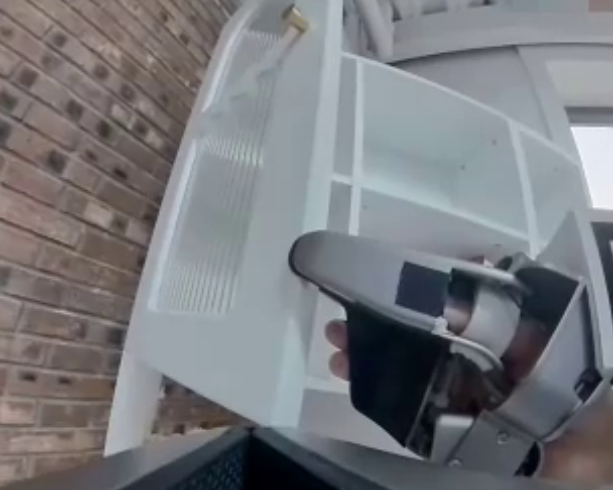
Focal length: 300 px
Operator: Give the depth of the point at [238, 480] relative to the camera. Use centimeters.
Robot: Approx. 8.4 cm.
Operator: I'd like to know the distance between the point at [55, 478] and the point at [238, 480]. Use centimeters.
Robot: Approx. 5.9 cm.
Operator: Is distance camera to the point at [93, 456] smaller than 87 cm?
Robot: Yes.
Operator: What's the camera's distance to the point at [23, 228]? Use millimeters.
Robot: Approx. 394 mm.
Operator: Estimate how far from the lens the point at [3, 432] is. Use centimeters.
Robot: Approx. 30.7 cm.
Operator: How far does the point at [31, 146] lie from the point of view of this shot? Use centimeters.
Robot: Approx. 40.8 cm.
